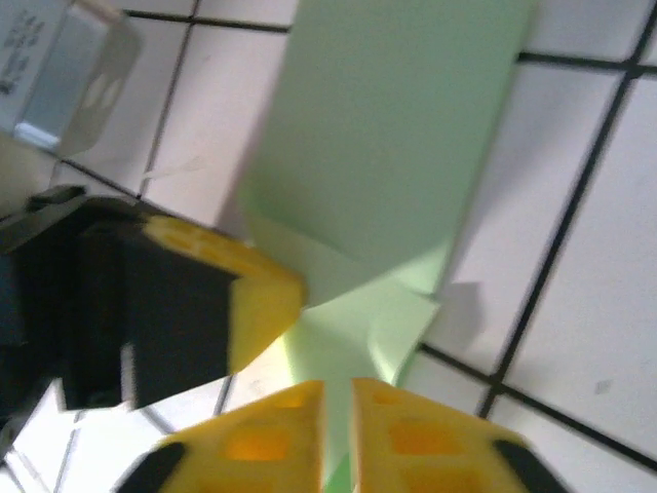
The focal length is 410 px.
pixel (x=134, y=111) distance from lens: 234 mm.
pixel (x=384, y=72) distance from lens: 152 mm.
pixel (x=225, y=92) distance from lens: 196 mm.
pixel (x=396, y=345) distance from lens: 144 mm.
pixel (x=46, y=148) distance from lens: 109 mm.
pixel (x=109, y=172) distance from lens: 245 mm.
